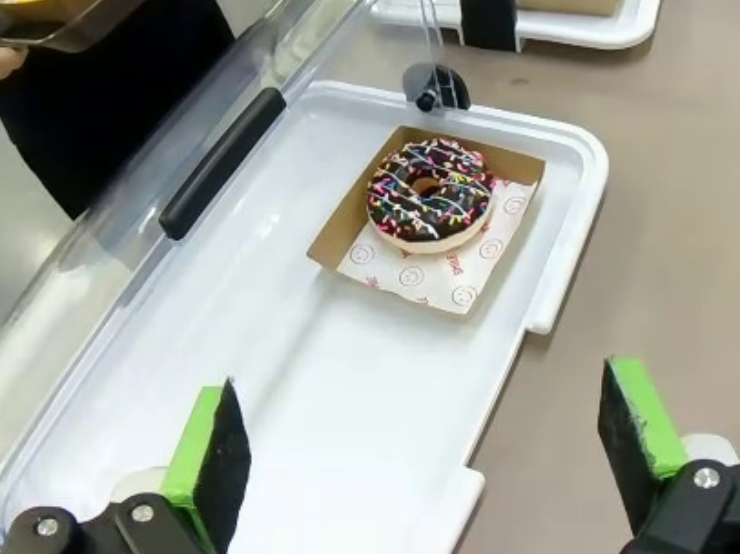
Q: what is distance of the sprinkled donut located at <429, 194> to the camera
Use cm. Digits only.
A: 47.6
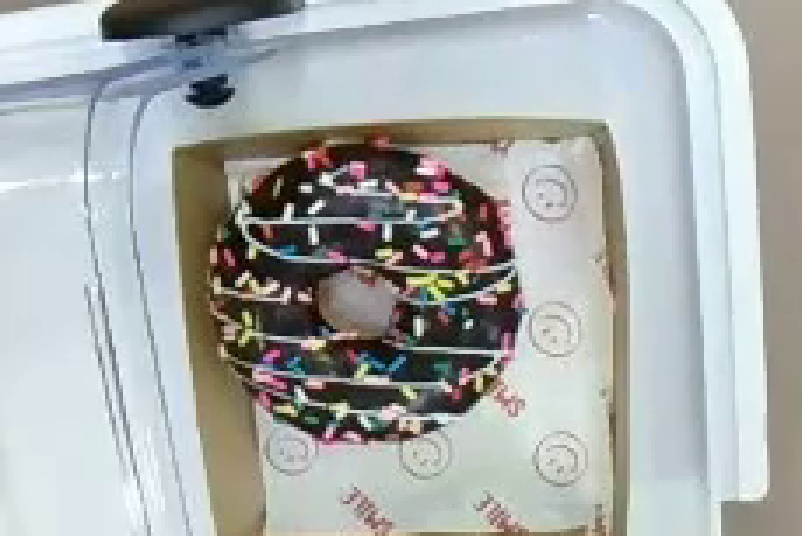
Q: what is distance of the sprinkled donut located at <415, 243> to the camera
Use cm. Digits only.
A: 36.0
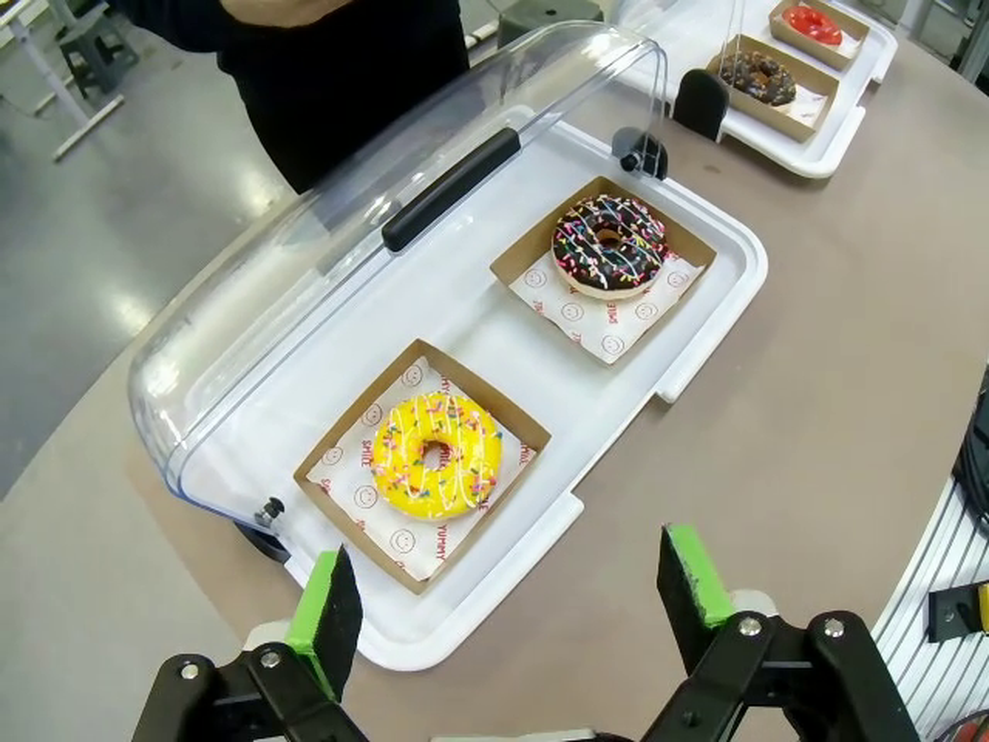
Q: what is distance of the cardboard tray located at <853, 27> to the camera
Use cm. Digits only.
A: 58.5
